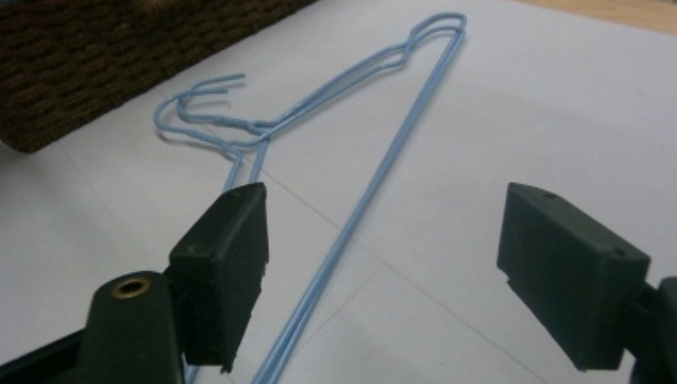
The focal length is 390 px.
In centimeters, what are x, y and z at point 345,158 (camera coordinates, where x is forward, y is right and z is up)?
(26.1, 0.5, 2.3)

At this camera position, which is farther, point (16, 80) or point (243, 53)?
point (243, 53)

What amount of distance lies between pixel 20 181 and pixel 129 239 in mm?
132

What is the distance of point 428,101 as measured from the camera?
0.940 feet

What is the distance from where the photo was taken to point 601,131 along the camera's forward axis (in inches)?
9.41

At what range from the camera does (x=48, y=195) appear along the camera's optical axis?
0.935 ft

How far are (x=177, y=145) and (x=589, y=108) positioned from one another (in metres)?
0.299

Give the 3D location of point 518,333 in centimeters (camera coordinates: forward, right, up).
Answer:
(17.0, 8.1, -6.3)

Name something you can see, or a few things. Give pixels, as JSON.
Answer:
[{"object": "hanger", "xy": [368, 192]}]

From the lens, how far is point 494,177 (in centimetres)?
23.0

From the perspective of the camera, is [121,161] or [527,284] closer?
[527,284]

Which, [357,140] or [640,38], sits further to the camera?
[640,38]

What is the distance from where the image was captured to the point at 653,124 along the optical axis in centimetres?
23.6

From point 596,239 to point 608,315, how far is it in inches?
0.53

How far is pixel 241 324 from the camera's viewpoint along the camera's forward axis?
7.9 centimetres

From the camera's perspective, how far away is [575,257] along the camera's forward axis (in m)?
0.072

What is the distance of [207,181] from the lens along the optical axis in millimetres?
268

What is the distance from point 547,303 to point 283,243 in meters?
0.162
